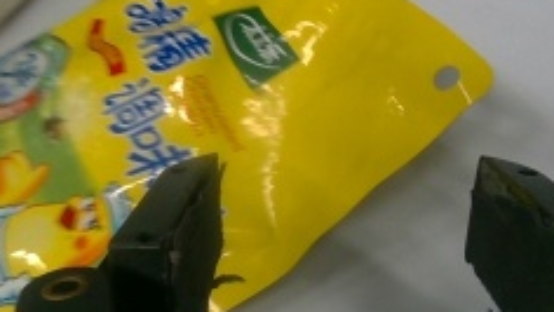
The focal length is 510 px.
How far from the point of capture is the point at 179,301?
74 mm

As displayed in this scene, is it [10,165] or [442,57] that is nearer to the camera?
[442,57]

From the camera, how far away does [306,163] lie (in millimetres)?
145

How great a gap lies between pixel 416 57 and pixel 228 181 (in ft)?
0.207

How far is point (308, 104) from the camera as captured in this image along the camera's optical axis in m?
0.157

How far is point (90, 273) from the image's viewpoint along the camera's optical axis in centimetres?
6.9

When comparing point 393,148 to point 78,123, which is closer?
point 393,148

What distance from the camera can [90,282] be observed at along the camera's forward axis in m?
0.067

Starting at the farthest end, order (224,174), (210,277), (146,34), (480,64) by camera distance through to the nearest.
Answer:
(146,34), (224,174), (480,64), (210,277)

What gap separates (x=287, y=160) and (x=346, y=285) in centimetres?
3.9

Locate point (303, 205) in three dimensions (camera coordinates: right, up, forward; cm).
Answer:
(0.7, -1.3, 13.8)

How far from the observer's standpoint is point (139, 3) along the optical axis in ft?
0.652

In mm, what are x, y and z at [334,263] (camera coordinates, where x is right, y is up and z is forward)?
(17, -31, 145)

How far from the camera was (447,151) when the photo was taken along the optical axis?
15.3 centimetres

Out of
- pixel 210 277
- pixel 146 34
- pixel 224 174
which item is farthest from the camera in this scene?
pixel 146 34

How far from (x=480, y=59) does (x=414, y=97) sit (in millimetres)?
18

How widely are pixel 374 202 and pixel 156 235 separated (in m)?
0.091

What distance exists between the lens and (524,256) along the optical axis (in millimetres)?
80

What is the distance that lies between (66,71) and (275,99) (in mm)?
76

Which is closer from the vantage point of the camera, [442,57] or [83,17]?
[442,57]

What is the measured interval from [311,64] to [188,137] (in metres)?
0.045

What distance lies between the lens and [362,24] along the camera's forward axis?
0.158 m

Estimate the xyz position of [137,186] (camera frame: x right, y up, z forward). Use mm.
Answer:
(-41, -9, 151)
